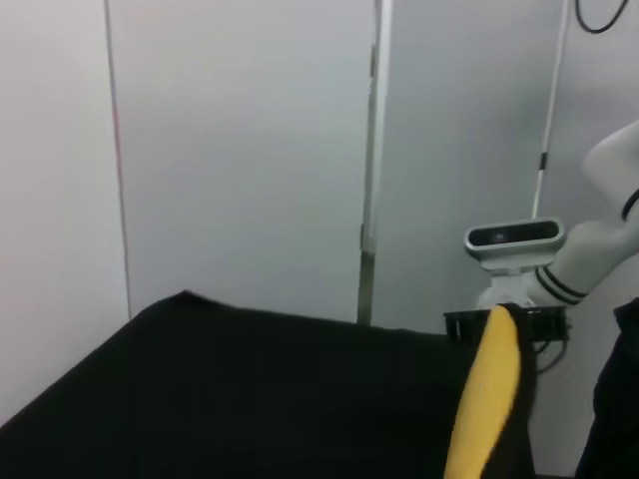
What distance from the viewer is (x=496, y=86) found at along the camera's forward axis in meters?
1.14

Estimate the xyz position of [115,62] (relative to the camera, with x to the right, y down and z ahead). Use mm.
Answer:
(-283, -259, 880)

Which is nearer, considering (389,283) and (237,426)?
(237,426)

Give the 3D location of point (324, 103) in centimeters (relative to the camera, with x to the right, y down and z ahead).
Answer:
(1.8, -20.3, 88.7)

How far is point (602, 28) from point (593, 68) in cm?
7.0

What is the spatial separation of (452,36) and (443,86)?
0.289ft

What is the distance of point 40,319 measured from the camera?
786 mm

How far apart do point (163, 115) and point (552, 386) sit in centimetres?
92.1

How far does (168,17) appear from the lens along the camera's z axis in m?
0.86

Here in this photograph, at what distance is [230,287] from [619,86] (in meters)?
0.76

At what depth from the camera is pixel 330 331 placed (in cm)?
93.4

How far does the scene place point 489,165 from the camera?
3.858 ft

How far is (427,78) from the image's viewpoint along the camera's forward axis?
113.2 centimetres

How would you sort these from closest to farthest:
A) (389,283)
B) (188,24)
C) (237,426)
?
(237,426) < (188,24) < (389,283)

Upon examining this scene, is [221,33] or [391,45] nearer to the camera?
[221,33]

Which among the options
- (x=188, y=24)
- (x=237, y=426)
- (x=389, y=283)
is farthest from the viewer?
(x=389, y=283)

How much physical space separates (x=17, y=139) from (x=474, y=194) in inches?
31.85

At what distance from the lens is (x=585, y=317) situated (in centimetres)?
118.0

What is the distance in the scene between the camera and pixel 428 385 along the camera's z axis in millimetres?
800

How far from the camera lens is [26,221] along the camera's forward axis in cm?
75.6

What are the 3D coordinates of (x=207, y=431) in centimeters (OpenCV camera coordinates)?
(-12.0, 21.6, 69.7)

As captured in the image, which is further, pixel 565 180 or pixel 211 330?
pixel 565 180

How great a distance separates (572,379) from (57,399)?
0.94 metres
